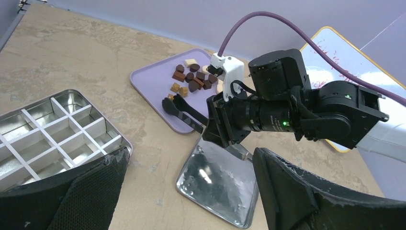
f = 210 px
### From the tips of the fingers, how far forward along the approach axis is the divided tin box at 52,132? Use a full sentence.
The approach-axis offset between the TCP and the divided tin box at 52,132 is 141 mm.

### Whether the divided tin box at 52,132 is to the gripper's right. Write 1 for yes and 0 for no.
0

